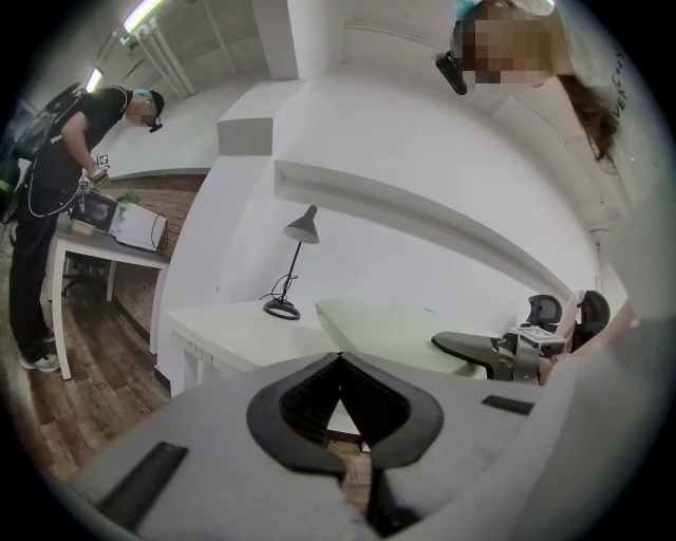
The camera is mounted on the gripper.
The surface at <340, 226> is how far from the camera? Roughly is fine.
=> Close to 0.89 m.
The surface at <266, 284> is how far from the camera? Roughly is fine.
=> Close to 0.85 m.
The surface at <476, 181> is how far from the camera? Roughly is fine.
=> Close to 0.78 m.
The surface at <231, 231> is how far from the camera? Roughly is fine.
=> Close to 0.68 m.
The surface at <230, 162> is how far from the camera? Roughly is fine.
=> Close to 0.75 m.
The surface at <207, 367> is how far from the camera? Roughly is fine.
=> Close to 0.25 m.
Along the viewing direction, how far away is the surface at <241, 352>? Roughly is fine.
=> Roughly 0.24 m from the viewpoint.
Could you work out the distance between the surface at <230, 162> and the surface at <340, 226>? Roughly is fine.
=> Estimated: 0.79 m.
